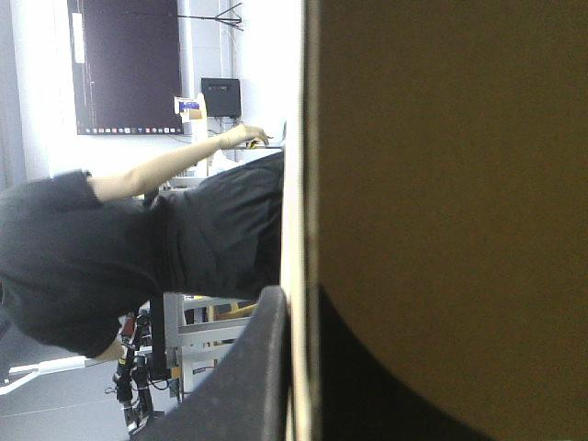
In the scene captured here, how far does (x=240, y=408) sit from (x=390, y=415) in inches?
0.83

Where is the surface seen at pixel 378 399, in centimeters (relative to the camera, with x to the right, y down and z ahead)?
(1.3, 3.0, 6.8)

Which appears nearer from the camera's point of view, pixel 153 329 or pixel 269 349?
pixel 269 349

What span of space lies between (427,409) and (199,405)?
1.29 inches

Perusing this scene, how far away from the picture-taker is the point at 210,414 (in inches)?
2.52

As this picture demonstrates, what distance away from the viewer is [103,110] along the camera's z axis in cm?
361.9

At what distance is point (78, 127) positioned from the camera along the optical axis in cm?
358.5

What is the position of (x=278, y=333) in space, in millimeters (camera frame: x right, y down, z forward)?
(-2, 27, 90)

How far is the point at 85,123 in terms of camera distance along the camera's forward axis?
11.801 feet

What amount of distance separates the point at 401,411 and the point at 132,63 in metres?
3.946

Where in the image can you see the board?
[441, 185]

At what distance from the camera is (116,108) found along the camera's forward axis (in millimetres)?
3643

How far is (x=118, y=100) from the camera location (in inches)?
143.37

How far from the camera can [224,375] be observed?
0.076 m

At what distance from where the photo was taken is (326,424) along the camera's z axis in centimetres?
6.3
